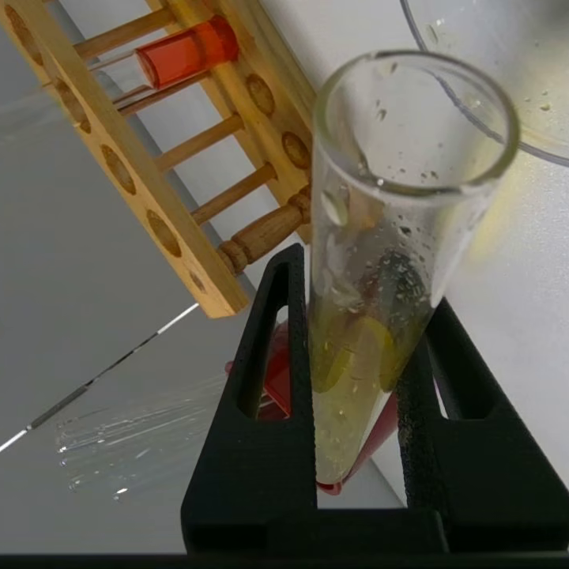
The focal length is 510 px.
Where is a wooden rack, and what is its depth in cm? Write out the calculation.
Pixel: (260, 92)
Opposite edges: (100, 163), (279, 36)
Apparent size = sqrt((279 - 100)**2 + (163 - 36)**2) = 219 px
Actual size ~ 9.2 cm
Distance = focal length * actual size / apparent size = 510 * 9.2 / 219 = 21.4 cm
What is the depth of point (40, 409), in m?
0.370
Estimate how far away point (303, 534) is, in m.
0.063
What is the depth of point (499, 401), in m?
0.082
